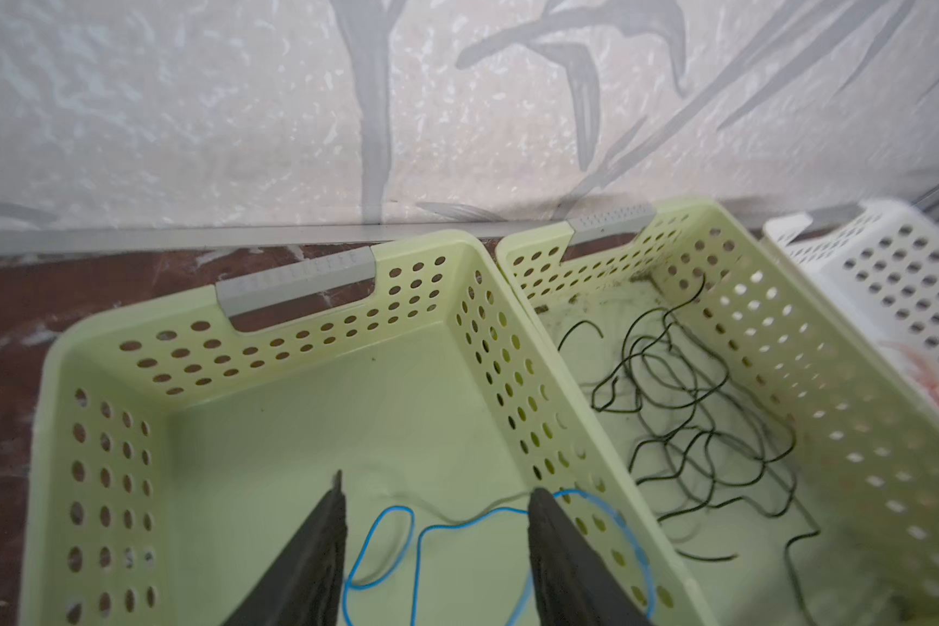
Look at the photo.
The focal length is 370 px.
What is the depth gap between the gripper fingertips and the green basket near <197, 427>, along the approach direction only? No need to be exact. Roughly 10 cm ahead of the tips.
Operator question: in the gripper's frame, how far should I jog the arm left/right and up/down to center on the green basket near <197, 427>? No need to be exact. Shift 14 cm left and 7 cm down.
